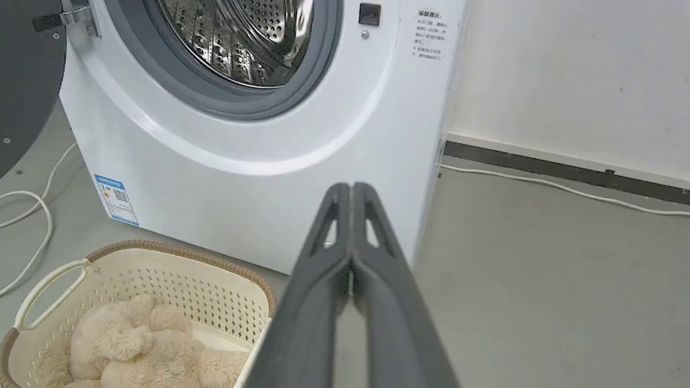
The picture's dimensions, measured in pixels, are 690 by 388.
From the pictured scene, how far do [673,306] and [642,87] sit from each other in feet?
1.44

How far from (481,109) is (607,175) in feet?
1.11

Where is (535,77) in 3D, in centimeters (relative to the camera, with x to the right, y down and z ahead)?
(42.5, -26.2, 87.8)

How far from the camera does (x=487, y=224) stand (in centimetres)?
88.3

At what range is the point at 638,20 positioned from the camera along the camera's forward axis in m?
0.75

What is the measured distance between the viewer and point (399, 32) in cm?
39.6

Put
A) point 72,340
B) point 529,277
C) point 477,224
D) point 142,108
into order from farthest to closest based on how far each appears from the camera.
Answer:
point 477,224 > point 529,277 > point 142,108 > point 72,340

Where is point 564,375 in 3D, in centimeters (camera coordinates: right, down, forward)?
(33.6, 27.8, 62.2)

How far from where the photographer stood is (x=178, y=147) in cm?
61.6

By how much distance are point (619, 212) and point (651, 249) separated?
0.388 ft

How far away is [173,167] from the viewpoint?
64.1 centimetres

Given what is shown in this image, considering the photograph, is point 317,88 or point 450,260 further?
point 450,260

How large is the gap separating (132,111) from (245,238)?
0.27m

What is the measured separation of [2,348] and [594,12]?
109.2 centimetres

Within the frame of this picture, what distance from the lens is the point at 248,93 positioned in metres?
0.55

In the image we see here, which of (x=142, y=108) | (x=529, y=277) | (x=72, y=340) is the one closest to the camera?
(x=72, y=340)

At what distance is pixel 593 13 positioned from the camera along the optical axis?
772mm

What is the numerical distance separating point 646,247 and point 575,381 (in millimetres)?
397

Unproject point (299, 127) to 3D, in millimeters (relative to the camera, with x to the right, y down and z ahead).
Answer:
(-61, -90, 531)

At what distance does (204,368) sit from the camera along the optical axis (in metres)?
0.53

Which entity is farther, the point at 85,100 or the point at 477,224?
the point at 477,224

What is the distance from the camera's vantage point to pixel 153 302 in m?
0.62

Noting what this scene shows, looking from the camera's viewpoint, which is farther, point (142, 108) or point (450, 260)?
point (450, 260)
